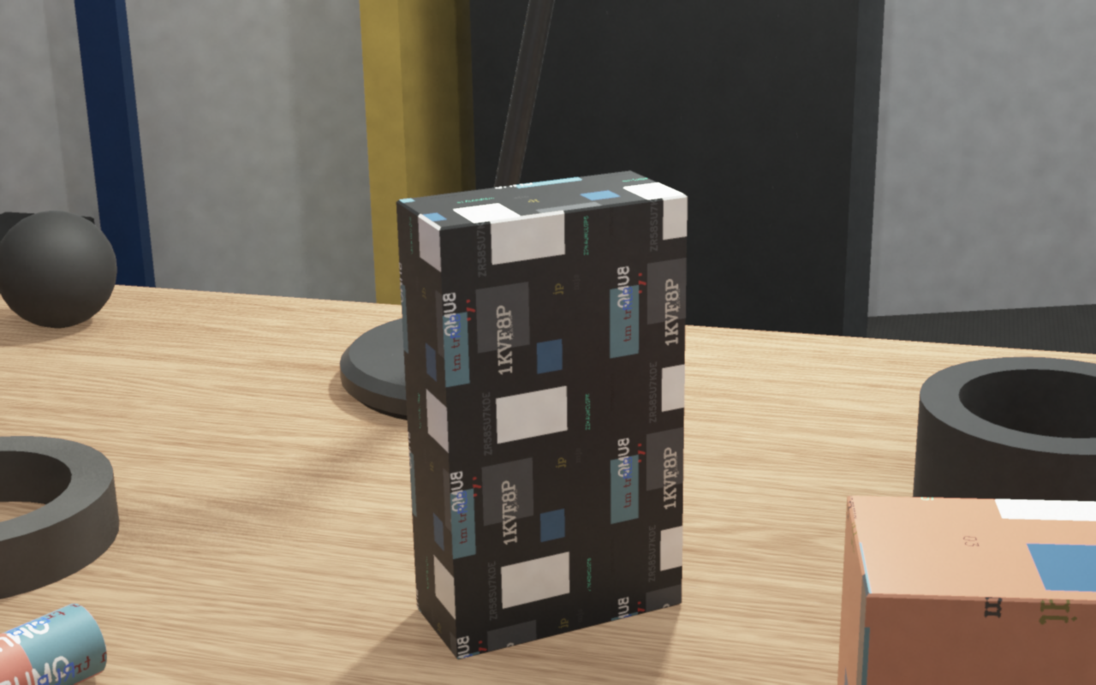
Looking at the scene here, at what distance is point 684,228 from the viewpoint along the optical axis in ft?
1.75

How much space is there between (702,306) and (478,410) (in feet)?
5.72

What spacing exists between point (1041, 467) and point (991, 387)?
0.277 feet

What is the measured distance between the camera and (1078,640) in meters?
0.43

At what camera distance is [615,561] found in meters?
0.56

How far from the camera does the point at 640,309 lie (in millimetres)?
534

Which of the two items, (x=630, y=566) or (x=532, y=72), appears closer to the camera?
(x=630, y=566)

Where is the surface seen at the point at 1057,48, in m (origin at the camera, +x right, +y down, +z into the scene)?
(1.036, -0.599, 3.180)

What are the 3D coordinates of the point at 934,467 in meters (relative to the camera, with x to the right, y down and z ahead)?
(0.156, 0.050, 0.629)

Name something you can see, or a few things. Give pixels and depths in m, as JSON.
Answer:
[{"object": "ball", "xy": [56, 269], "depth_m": 0.858}]

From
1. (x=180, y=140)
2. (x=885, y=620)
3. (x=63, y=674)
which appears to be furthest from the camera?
(x=180, y=140)

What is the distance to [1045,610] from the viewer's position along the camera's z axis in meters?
0.43

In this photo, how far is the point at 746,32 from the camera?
2100 mm

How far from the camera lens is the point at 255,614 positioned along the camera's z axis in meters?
0.58

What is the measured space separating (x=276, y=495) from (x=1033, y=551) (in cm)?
34.3

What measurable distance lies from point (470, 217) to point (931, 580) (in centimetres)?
18.4

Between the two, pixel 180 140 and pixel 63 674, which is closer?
pixel 63 674

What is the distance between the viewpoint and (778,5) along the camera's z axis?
81.79 inches
